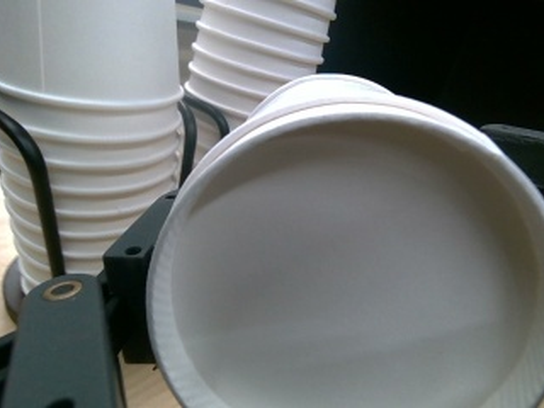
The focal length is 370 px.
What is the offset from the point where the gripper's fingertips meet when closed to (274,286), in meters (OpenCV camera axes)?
(-0.017, 0.010, -0.035)

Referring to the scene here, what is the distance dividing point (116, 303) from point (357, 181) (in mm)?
54

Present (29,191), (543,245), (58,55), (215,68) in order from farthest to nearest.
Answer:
(215,68) > (29,191) > (58,55) > (543,245)

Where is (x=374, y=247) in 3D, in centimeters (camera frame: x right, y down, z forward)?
(2.1, 0.9, 7.4)

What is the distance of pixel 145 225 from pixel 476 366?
8.0 centimetres

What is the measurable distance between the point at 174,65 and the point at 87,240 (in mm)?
99

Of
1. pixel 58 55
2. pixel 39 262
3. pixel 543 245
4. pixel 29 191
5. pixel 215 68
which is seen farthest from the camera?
pixel 215 68

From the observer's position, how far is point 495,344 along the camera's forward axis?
0.243ft

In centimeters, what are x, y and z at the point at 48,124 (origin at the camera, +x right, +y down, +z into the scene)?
(-9.4, -3.3, 16.2)

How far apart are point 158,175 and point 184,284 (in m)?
0.134

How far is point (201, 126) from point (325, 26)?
0.333 ft

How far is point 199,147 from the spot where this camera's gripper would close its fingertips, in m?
0.158

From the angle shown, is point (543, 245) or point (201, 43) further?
point (201, 43)

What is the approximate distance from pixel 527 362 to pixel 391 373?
28 millimetres

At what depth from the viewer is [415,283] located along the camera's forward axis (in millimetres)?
75

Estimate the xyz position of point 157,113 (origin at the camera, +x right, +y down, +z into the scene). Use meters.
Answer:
(-0.055, -0.044, 0.182)

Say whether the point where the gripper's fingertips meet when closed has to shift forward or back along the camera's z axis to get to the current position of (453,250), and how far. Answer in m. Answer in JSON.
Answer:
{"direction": "back", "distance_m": 0.039}

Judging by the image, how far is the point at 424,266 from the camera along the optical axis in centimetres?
7.4

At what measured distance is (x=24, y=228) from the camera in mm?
196

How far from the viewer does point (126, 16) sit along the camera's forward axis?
0.516ft

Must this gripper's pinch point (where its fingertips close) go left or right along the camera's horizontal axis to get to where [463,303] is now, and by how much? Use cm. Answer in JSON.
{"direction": "right", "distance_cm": 2.2}

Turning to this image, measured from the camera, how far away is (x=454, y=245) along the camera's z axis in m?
0.073

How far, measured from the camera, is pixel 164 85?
18.2cm

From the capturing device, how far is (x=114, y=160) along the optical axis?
0.177 m

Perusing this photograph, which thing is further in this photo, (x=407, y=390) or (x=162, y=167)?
(x=162, y=167)

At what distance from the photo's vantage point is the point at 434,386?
0.077 m

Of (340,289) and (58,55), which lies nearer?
(340,289)
